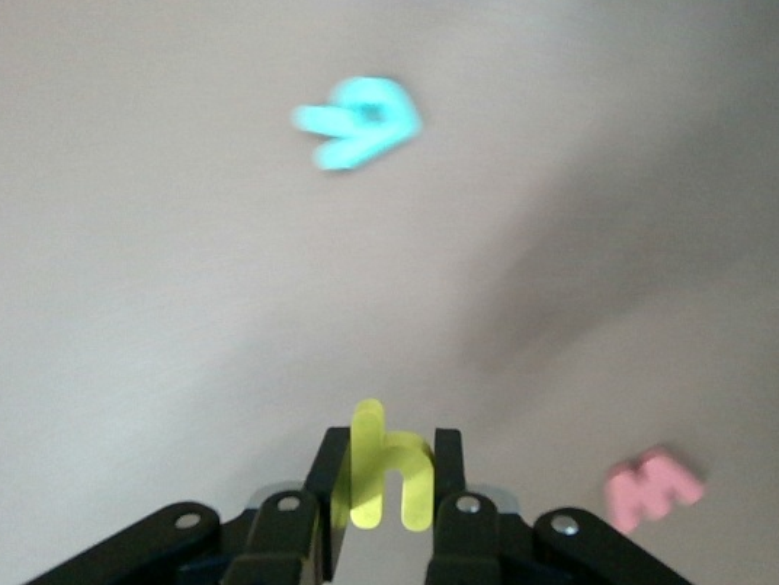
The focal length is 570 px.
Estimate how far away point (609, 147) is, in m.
0.205
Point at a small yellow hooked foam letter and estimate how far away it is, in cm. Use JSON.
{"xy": [380, 451], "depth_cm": 14.6}
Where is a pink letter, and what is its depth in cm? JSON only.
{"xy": [647, 491], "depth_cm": 21.7}
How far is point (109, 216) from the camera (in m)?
0.226
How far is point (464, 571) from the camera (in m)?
0.090
